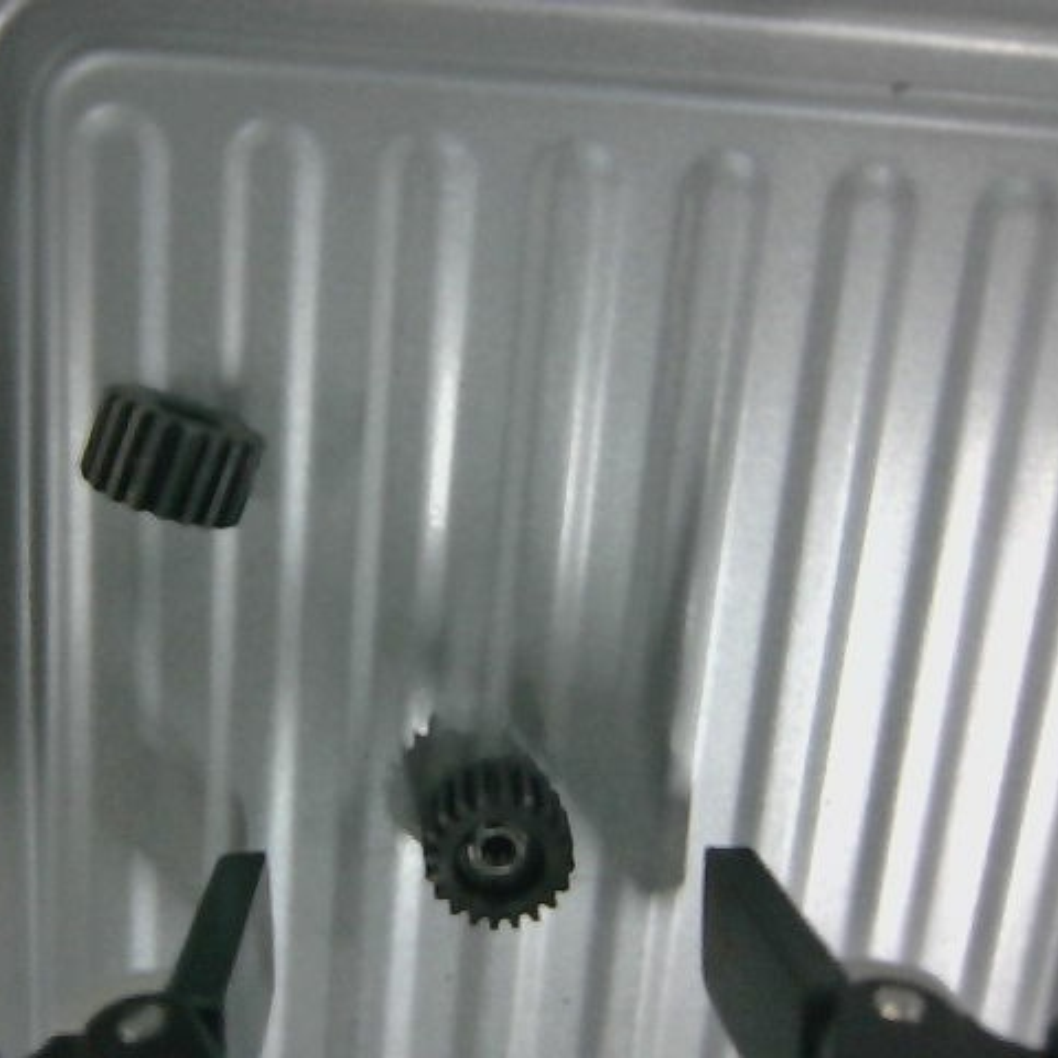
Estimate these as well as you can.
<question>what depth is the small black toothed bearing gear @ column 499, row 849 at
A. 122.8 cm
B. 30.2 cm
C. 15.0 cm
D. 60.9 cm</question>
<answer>C. 15.0 cm</answer>
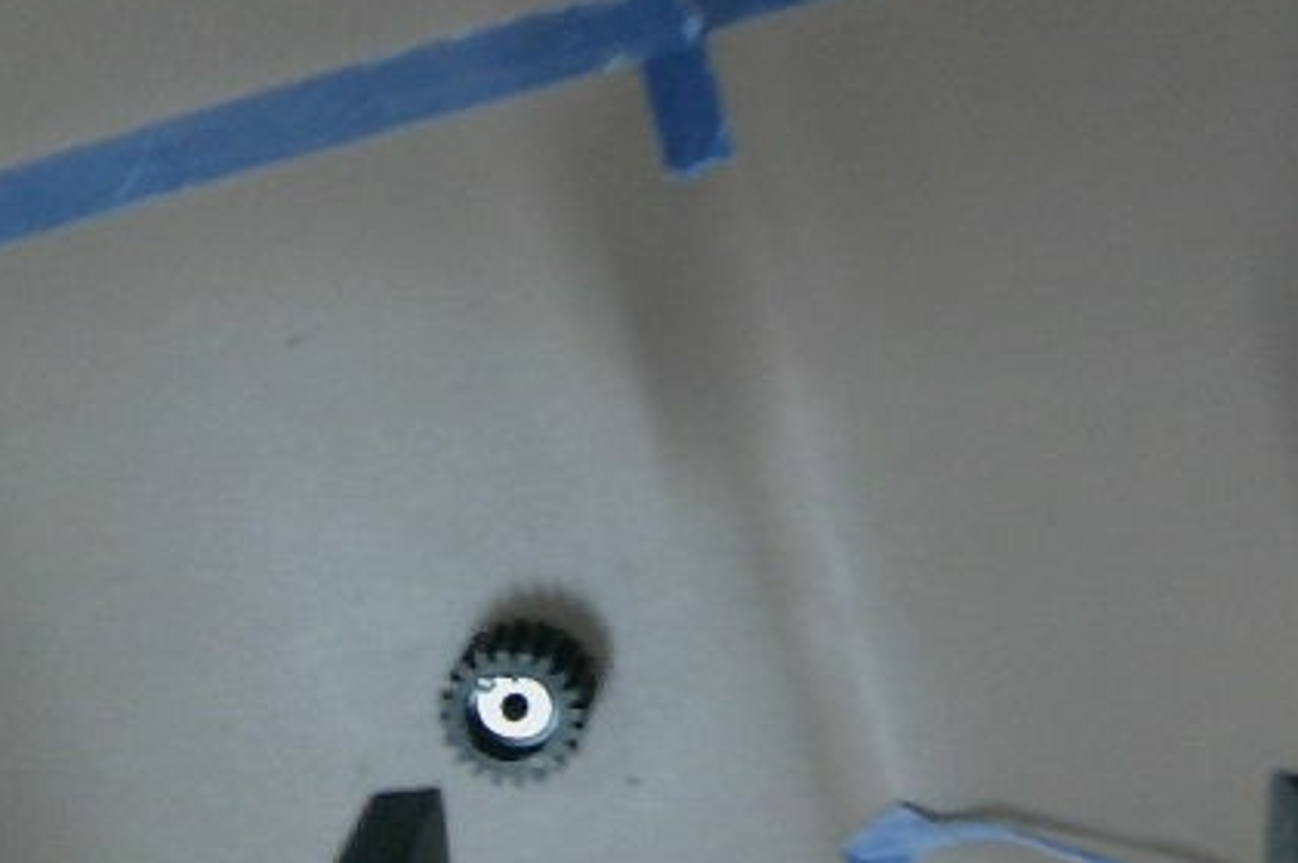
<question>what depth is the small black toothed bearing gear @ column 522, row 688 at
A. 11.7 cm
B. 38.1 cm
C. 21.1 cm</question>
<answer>C. 21.1 cm</answer>
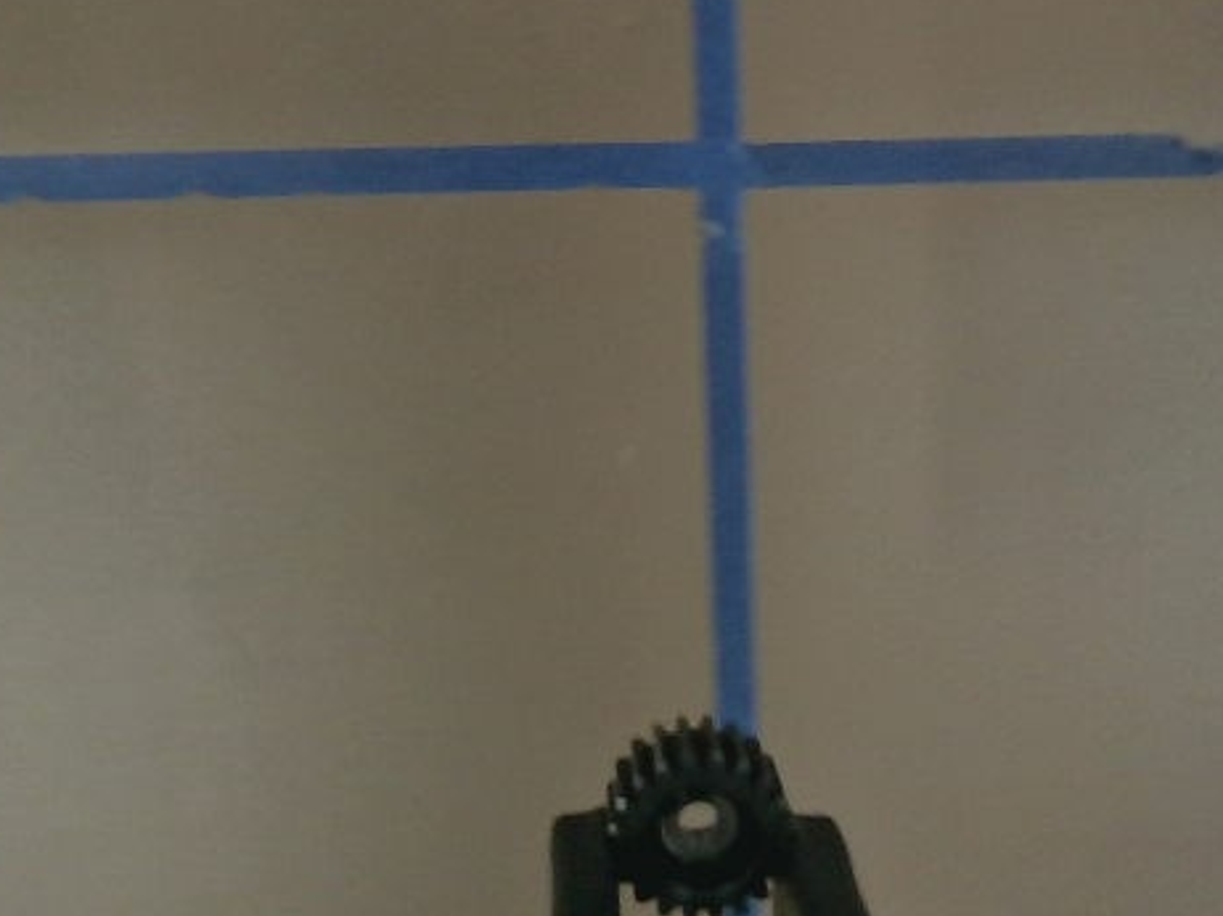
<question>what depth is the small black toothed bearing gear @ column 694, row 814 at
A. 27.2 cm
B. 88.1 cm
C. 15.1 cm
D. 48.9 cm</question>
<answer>C. 15.1 cm</answer>
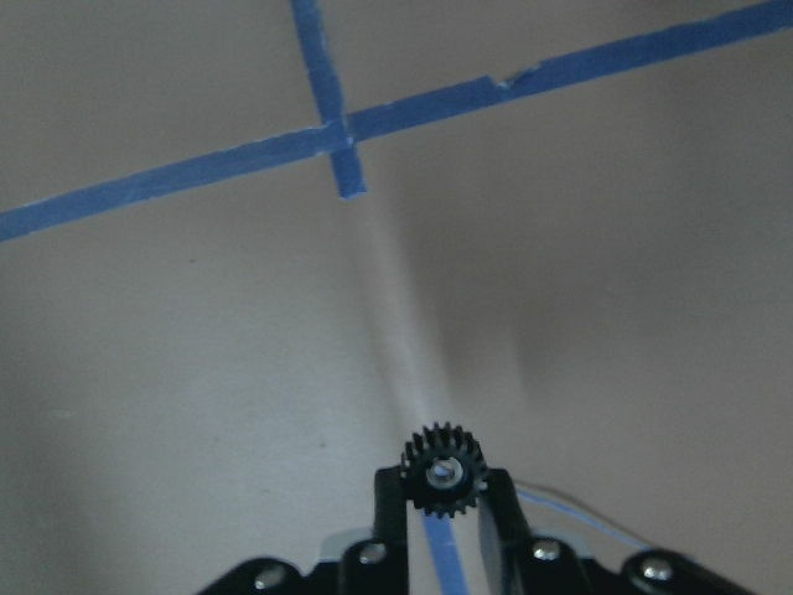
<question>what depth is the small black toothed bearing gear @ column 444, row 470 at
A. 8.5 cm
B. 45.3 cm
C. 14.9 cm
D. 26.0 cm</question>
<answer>C. 14.9 cm</answer>
